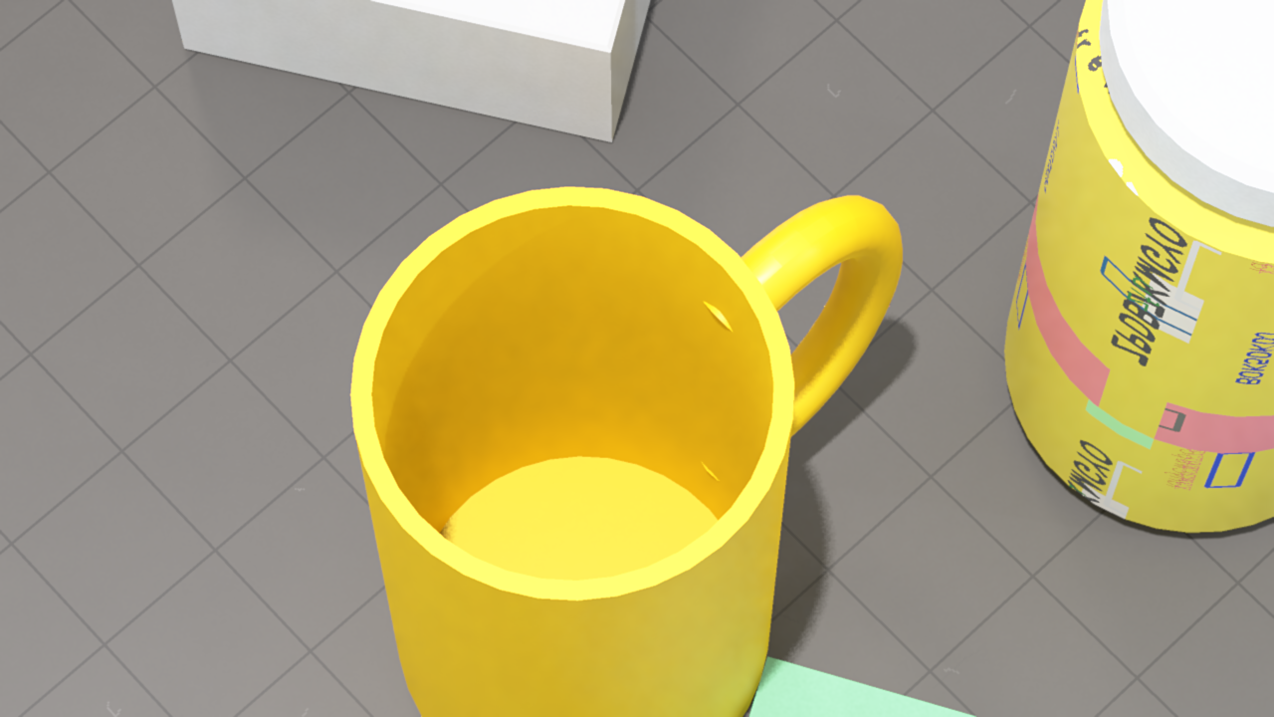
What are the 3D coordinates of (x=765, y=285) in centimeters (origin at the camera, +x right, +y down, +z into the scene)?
(2.0, -1.1, 57.8)

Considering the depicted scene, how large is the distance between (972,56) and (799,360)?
9.0cm

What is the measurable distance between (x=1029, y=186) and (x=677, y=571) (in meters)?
0.173

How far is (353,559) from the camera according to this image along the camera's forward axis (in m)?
0.664

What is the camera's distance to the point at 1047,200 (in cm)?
60.3

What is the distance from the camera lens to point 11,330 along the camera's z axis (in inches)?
26.78

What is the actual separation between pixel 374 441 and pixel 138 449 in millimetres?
131

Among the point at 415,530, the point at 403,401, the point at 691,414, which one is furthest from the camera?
the point at 691,414

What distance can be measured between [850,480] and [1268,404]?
0.094m

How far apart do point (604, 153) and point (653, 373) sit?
0.082 metres

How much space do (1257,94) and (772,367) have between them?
0.081m

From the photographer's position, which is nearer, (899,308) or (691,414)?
(691,414)

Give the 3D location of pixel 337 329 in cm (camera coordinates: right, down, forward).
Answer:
(-5.4, -0.5, 68.0)

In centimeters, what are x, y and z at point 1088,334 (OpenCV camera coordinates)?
(7.3, -0.4, 60.7)

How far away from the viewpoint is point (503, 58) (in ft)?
2.203

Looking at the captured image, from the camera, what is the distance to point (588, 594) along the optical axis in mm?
543

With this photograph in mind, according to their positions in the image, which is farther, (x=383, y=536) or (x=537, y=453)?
(x=537, y=453)

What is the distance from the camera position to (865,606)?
66.1 centimetres

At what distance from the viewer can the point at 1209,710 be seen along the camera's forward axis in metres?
0.654

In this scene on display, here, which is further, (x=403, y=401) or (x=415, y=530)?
(x=403, y=401)

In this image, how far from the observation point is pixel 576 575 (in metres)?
0.659

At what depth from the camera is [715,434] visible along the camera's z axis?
2.058ft

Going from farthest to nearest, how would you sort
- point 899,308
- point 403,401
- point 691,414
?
point 899,308 → point 691,414 → point 403,401
